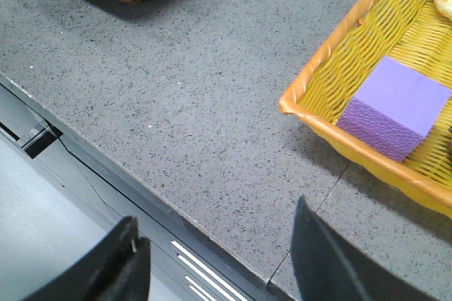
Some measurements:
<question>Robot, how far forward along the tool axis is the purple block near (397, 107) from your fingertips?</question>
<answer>17.9 cm forward.</answer>
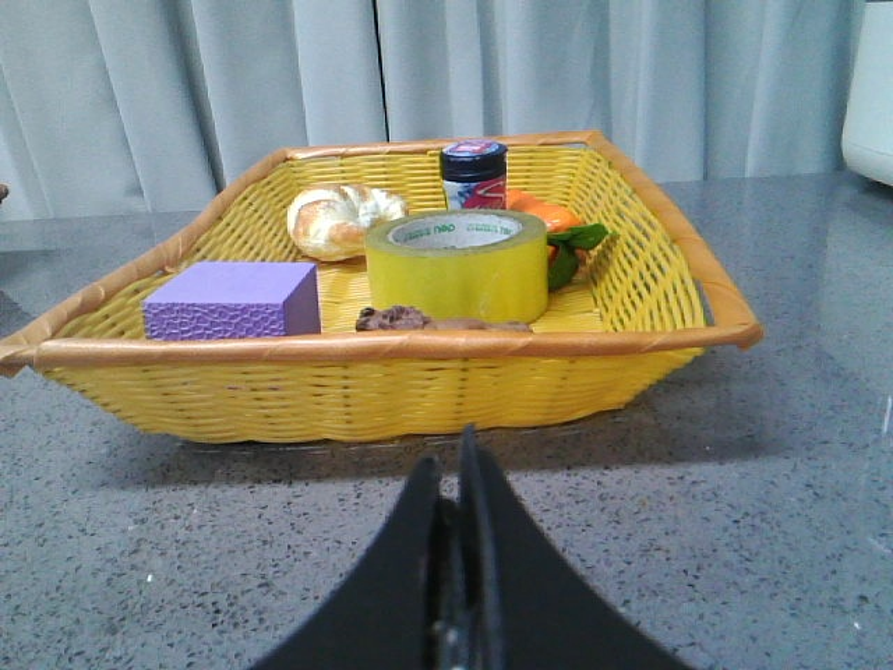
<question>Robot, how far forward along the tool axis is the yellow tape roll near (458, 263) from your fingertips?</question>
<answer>25.6 cm forward.</answer>
